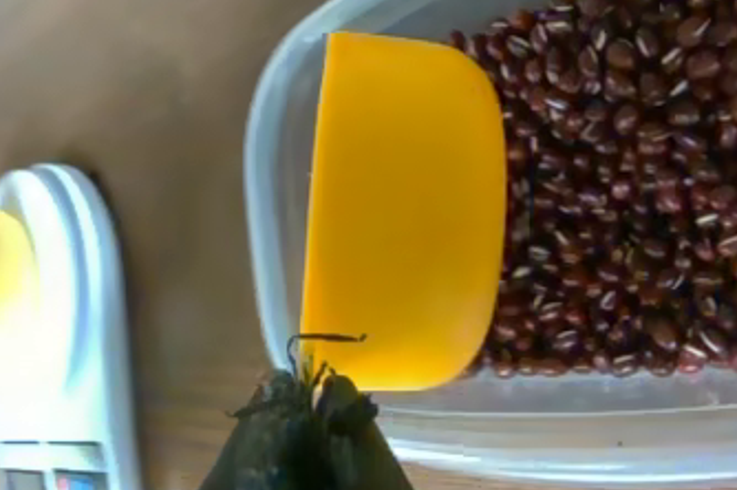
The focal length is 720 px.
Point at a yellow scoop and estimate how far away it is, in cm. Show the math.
Pixel: (402, 261)
Opposite edges: (308, 207), (502, 224)
Size in pixels = √((502 − 308)² + (224 − 207)²) = 195 px
Real size ≈ 3.1 cm
Depth = focal length × real size / size in pixels = 720 × 3.1 / 195 = 11.4 cm
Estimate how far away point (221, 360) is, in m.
0.333
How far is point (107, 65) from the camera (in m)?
0.441
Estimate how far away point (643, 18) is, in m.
0.164
